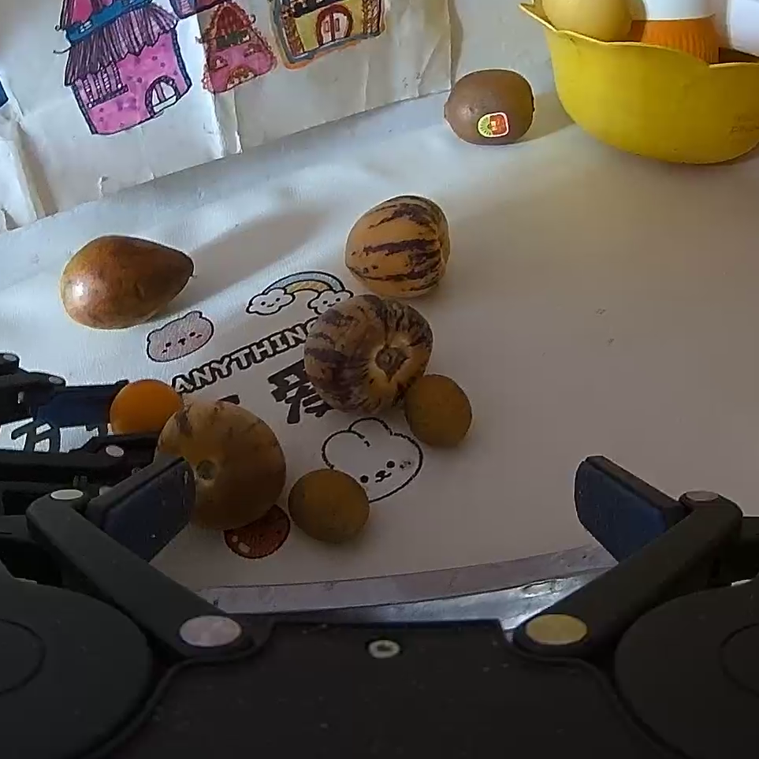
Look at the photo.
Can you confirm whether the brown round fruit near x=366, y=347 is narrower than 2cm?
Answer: nope
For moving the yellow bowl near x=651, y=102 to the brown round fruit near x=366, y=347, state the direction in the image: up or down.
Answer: down
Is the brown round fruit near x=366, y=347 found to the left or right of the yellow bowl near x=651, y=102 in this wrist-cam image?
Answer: left
